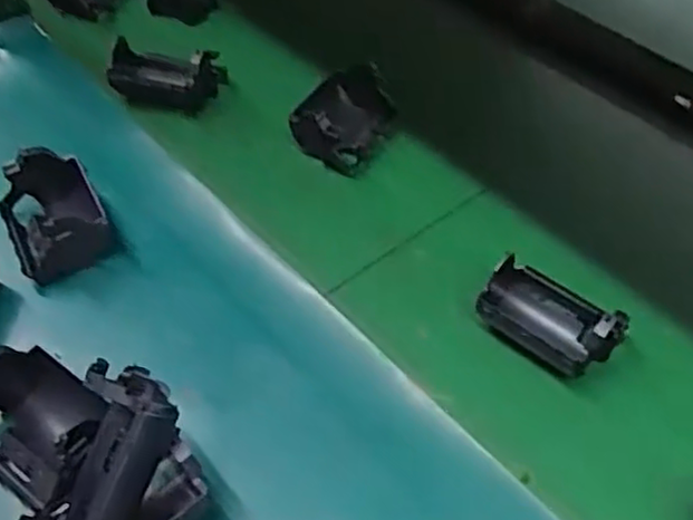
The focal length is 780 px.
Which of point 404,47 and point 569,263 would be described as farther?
point 404,47

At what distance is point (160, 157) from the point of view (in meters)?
0.509

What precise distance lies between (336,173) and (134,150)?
5.28 inches

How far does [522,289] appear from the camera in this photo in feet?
1.458

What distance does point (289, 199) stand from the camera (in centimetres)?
54.1

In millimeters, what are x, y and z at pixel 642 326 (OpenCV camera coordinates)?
(167, 38, 433)

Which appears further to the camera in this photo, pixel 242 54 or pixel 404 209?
pixel 242 54

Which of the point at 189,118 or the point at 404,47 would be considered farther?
the point at 404,47

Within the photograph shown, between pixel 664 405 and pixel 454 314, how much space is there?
0.123 metres

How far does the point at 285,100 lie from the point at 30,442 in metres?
0.285

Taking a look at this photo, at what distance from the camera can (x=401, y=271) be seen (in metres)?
0.473

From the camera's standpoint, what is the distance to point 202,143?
0.578 m

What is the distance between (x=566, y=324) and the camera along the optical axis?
1.409 feet

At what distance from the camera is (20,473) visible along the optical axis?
1.239 feet

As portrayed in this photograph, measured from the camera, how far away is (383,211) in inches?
19.72

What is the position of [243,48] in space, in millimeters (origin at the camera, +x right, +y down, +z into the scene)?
(-81, -168, 624)

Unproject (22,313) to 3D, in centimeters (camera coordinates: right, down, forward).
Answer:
(-18.4, 3.0, 45.3)

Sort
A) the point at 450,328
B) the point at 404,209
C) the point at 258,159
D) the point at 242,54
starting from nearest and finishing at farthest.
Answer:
1. the point at 450,328
2. the point at 404,209
3. the point at 258,159
4. the point at 242,54

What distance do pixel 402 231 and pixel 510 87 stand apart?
7.76 inches

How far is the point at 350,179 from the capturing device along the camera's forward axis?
0.517 meters

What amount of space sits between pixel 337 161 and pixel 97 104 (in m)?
0.179

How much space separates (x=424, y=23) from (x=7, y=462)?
0.488m

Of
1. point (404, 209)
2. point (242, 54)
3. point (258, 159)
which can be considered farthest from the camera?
point (242, 54)
